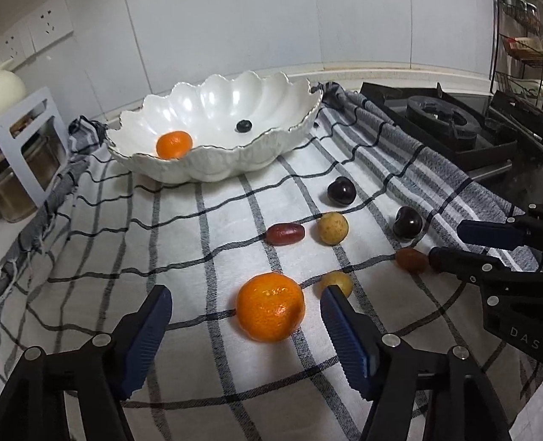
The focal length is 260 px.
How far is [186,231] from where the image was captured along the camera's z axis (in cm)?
23.7

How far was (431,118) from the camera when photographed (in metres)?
0.27

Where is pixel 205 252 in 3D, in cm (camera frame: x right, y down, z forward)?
(-5.6, 2.8, 21.7)

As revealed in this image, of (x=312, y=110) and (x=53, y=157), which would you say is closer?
(x=312, y=110)

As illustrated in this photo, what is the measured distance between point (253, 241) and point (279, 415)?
0.14 m

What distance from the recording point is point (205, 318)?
0.17 meters

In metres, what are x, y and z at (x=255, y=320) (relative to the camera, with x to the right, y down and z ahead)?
(-0.008, 0.058, 0.144)

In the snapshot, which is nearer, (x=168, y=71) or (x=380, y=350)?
(x=380, y=350)

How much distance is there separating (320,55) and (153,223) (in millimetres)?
442

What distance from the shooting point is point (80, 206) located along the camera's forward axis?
0.27m

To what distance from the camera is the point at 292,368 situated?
0.480 feet

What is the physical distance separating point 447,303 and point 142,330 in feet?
0.67

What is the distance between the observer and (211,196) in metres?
0.27

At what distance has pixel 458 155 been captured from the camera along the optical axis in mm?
217

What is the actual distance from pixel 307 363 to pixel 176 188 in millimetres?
231

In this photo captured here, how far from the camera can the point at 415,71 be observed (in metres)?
0.49

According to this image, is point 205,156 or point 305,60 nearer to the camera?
point 205,156
